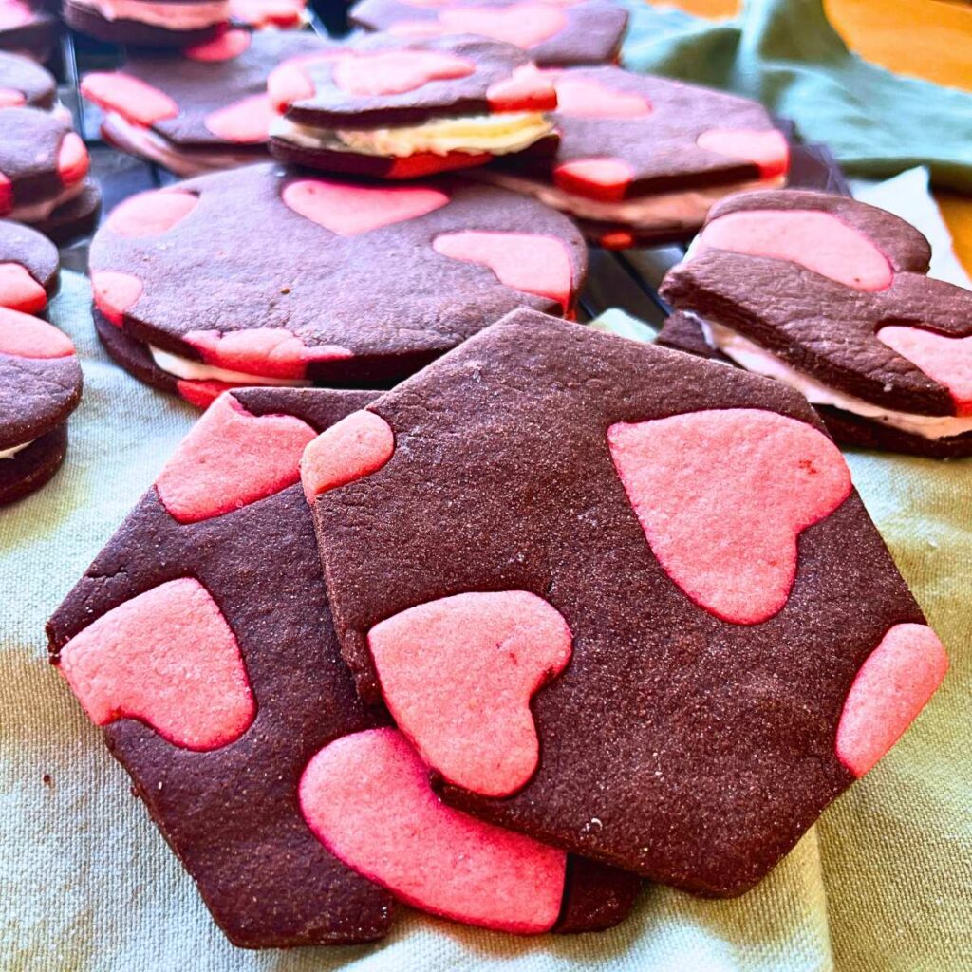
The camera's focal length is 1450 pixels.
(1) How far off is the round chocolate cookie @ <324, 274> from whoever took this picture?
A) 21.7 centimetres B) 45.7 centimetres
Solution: A
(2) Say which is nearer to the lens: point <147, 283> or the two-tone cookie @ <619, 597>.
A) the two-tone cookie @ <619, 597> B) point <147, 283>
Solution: A
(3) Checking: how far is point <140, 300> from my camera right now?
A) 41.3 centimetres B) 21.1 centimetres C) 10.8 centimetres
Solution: B
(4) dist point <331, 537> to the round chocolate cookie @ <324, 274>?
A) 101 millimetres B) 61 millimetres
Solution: B
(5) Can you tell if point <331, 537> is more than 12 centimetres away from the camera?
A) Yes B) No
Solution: A
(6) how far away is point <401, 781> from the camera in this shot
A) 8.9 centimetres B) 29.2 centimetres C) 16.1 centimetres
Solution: C
